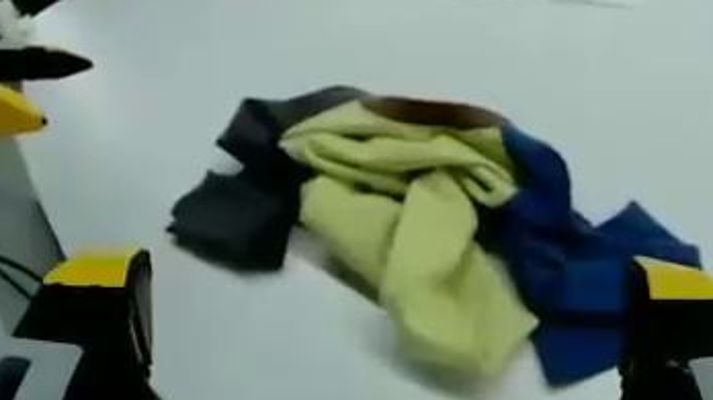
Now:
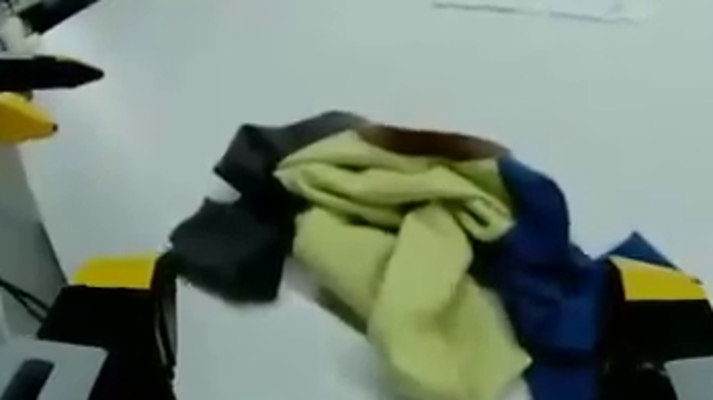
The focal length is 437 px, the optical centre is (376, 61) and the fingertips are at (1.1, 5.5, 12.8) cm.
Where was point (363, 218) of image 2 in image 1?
[370, 186]
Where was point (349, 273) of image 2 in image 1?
[357, 240]
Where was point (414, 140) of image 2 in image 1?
[418, 110]
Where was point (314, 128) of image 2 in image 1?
[317, 101]
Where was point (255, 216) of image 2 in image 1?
[259, 187]
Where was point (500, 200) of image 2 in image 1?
[504, 167]
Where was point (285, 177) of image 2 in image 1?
[291, 147]
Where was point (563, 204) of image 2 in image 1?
[565, 171]
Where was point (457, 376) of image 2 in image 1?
[472, 335]
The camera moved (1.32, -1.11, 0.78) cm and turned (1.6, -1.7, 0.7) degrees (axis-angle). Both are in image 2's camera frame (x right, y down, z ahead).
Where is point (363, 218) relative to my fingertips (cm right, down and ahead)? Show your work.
In image 1: (370, 186)
Lens distortion: small
With the camera's turn undone = (370, 186) rotated by (-1.6, 1.7, -0.7) degrees = (385, 199)
Disparity in x = 385 - 363 = 22 px
Pixels from centre = 385 - 376 = 9 px
Depth = (focal length * move right - pixels from centre * move ahead) / disparity = (437 * 1.32 - 9 * 0.78) / 22 = (576.84 - 7.02) / 22 = 569.82 / 22 = 25.9 cm
Right of the camera ≈ -0.8 cm
Down from the camera ≈ 9.8 cm
Offset = (right, down, depth) - fingertips = (-0.8, 9.8, 25.9) - (1.1, 5.5, 12.8) = (-1.9, 4.3, 13.1) cm
Between the fingers? no
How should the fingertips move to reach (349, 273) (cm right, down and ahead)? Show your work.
In image 1: (357, 240)
Lens distortion: too large to triangulate
Depth by eye ≈ 23.3 cm
Right of the camera ≈ -1.6 cm
Down from the camera ≈ 12.4 cm
Offset = (right, down, depth) - fingertips = (-1.6, 12.4, 23.3) - (1.1, 5.5, 12.8) = (-2.7, 6.9, 10.5) cm
Between the fingers? no
